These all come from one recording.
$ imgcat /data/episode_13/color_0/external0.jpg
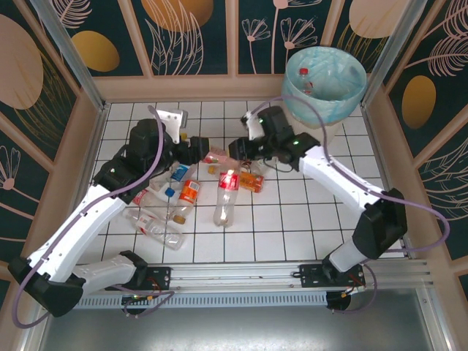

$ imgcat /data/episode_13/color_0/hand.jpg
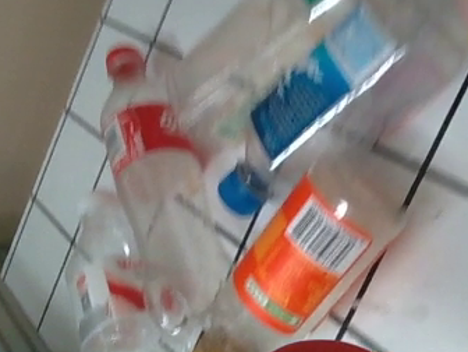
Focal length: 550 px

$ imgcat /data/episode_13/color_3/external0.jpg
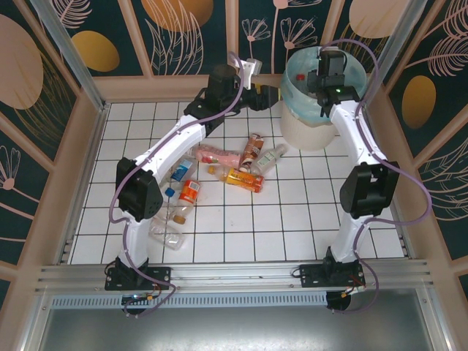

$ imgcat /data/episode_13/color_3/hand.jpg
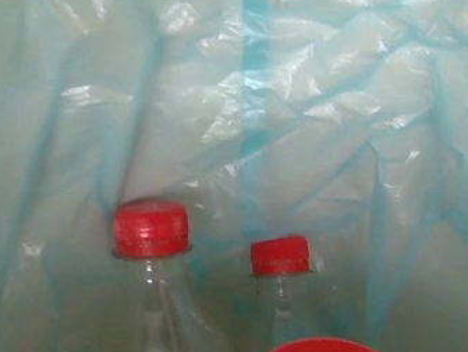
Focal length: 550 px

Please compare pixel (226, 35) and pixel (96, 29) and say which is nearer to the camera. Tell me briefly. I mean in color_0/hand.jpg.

The nearer to the camera, of pixel (226, 35) and pixel (96, 29), is pixel (226, 35).

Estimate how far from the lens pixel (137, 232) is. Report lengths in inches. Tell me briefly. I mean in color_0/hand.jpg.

The range from the camera to pixel (137, 232) is 16.8 inches.

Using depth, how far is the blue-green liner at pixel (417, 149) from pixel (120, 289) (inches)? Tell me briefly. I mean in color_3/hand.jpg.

The 3D distance between the blue-green liner at pixel (417, 149) and pixel (120, 289) comes to 5.2 inches.

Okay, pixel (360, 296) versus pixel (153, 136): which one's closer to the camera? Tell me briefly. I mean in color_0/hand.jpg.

In the depth comparison of pixel (360, 296) and pixel (153, 136), the closer one is pixel (360, 296).

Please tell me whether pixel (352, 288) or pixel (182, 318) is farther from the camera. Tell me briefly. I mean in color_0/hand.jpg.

Between pixel (352, 288) and pixel (182, 318), the one lying at greater depth is pixel (182, 318).

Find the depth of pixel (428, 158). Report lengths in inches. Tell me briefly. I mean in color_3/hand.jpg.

Looking through the camera, pixel (428, 158) is about 7.9 inches away.

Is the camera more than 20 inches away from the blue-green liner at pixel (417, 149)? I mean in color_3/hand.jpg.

No.

